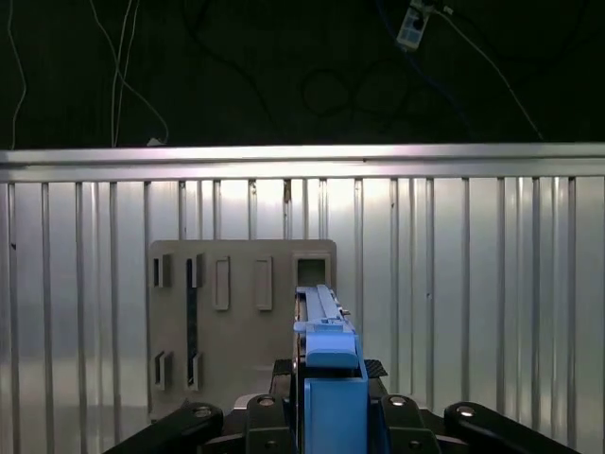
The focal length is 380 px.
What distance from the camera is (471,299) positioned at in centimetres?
42.0

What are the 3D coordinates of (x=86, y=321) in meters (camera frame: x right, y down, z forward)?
(-0.247, 0.102, 0.428)

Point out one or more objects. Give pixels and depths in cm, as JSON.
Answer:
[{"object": "disk", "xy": [326, 322], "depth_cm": 15.4}, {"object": "fixture plate", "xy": [242, 322], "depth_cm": 41.6}]

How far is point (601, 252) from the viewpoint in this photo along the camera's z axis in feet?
1.36

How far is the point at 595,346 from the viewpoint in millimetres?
416

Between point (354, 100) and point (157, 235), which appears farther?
point (354, 100)

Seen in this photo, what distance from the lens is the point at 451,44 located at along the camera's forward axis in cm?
122.6

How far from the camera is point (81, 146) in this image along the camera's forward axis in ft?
4.18

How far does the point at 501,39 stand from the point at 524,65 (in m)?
0.12

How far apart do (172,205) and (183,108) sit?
950mm

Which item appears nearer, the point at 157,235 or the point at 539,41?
the point at 157,235

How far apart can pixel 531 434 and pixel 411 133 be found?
1.23 meters

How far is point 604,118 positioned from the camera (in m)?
1.22

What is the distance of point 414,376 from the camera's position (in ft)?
1.38

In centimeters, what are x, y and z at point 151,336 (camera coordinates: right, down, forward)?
(-16.8, 11.7, 42.0)

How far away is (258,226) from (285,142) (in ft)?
2.86

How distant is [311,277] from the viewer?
40.7cm
